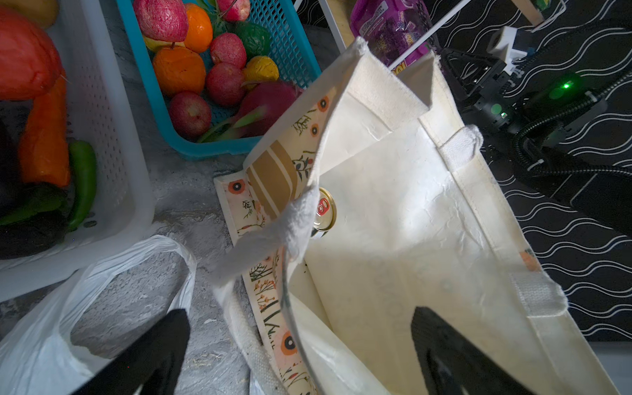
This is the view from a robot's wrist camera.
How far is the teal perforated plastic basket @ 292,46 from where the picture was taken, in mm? 399mm
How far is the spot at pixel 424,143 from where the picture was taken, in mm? 236mm
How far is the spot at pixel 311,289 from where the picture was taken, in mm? 387mm
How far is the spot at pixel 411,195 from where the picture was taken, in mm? 277mm
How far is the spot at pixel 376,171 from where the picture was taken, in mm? 271mm
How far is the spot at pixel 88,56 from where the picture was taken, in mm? 215mm
